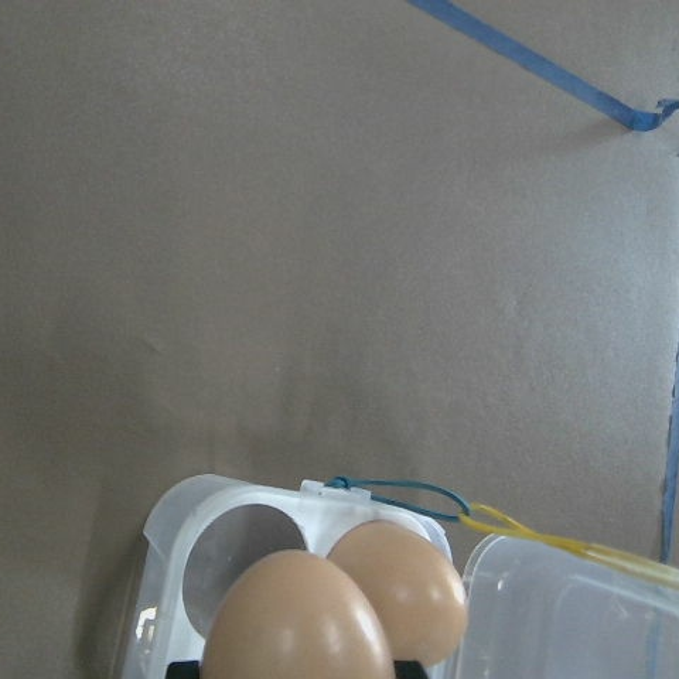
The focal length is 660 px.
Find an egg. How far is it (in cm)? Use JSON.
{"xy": [294, 618], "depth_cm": 14.9}
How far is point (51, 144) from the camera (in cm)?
20.4
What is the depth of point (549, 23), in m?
0.309
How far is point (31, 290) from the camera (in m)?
0.200
